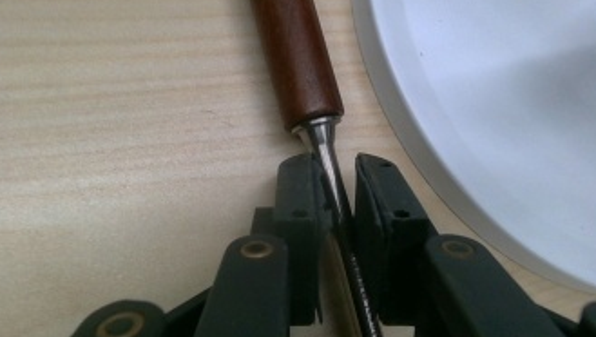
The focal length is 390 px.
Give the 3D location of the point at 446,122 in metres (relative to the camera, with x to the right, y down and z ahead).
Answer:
(0.045, -0.014, 0.119)

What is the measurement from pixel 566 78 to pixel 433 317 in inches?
4.43

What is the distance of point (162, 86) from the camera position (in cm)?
11.1

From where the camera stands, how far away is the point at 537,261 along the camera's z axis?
12.4 cm

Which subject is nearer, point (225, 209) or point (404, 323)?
point (404, 323)

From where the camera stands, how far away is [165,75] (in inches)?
4.38

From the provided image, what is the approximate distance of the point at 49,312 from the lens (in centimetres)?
9.5

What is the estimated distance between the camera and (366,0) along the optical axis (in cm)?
12.2

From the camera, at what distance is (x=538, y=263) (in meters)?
0.125

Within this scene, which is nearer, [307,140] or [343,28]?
[307,140]

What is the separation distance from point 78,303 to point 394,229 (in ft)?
0.260

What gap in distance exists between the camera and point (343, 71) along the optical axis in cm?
12.5

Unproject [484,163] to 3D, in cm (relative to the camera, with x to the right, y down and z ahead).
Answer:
(5.7, -0.1, 12.0)

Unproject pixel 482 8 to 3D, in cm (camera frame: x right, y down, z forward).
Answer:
(6.2, -5.4, 13.1)

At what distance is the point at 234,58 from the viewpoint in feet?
0.384

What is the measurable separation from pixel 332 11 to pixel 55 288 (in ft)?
0.368

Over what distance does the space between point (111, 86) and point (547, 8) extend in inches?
5.81

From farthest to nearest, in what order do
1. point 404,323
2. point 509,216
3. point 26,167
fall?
point 509,216 → point 26,167 → point 404,323

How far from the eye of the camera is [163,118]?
0.359 feet

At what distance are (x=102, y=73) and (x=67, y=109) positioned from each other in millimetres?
13

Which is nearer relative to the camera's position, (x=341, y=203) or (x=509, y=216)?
(x=341, y=203)

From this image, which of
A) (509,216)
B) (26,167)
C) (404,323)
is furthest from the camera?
(509,216)

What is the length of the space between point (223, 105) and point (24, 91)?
2.03 inches
